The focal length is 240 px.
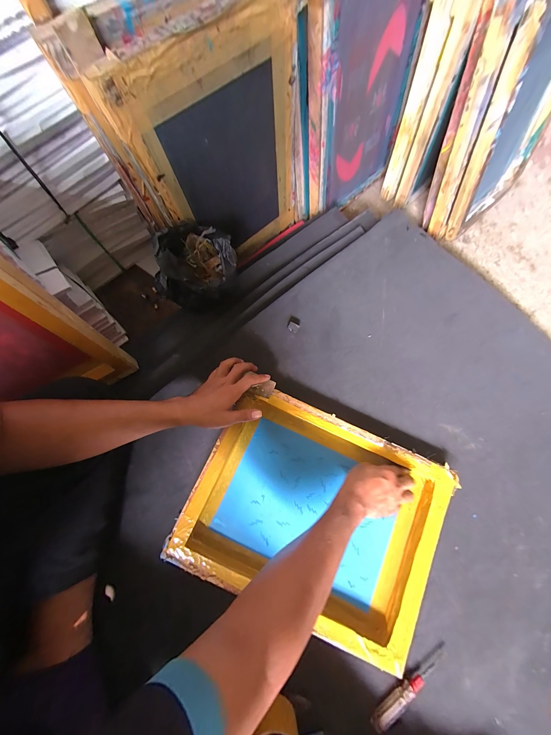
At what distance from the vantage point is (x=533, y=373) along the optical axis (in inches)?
21.14

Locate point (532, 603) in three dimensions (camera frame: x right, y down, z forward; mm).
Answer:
(478, 440, 442)

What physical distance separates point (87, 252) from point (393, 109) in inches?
35.67

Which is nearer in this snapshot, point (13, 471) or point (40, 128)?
point (13, 471)

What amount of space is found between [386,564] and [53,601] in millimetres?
575

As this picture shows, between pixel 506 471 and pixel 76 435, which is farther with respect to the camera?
pixel 506 471

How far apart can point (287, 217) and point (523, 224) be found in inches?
30.98

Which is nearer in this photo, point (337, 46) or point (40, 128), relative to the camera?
point (40, 128)

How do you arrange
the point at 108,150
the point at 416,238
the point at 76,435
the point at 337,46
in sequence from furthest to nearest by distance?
the point at 416,238, the point at 337,46, the point at 108,150, the point at 76,435

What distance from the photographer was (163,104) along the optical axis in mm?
366

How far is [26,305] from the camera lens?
0.373m

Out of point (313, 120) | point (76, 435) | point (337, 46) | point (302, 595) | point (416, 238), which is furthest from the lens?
point (416, 238)

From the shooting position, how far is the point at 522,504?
480mm

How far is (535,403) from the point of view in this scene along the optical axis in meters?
0.530

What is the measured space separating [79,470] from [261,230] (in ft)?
2.315

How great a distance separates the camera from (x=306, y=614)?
0.285 meters

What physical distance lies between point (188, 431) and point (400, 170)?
93.0 centimetres

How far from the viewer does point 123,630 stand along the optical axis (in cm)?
43.5

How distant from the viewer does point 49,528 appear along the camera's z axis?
35.3cm

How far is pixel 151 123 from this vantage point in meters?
0.374

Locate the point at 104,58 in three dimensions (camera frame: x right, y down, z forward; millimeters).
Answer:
(-222, -400, 308)

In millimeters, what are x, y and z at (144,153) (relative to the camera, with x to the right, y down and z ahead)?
(-218, -357, 396)

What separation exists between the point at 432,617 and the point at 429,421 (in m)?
0.355
